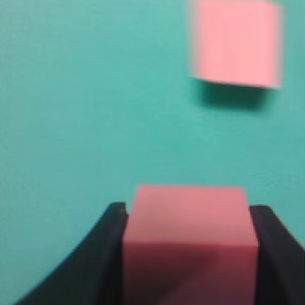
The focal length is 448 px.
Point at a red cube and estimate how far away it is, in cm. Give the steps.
Location: (188, 254)
Edge pixels: (123, 263), (256, 263)
Span in the image = 256 - 123 = 133 px
Physical span ≈ 2.9 cm
Depth = focal length × physical span / span in the image = 448 × 2.9 / 133 = 9.8 cm
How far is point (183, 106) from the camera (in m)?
0.206
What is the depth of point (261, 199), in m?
0.210
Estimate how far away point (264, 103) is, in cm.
19.8
